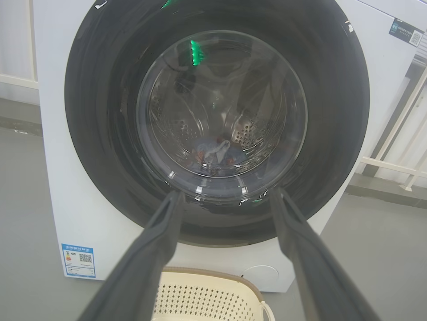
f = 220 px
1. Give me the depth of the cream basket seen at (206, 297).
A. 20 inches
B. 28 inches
A. 20 inches
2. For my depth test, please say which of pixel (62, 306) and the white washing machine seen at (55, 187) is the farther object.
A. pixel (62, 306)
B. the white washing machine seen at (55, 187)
A. pixel (62, 306)
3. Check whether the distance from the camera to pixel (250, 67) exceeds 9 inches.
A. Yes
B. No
A. Yes
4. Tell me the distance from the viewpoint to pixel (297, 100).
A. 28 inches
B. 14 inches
B. 14 inches
